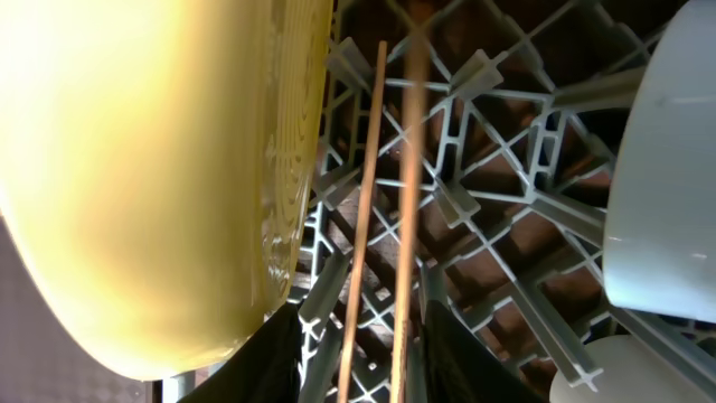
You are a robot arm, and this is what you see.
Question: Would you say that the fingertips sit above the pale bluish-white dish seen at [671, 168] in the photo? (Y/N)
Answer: N

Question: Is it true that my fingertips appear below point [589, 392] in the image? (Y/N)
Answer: N

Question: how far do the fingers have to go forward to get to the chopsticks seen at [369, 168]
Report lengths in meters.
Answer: ~0.122 meters

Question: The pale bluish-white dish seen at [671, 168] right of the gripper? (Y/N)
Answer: Y

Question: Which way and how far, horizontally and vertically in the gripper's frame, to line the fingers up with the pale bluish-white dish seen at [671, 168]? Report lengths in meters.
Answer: right by 0.090 meters / up by 0.037 meters

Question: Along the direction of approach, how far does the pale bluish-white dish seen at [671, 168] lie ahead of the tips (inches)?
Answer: ~1.0 inches

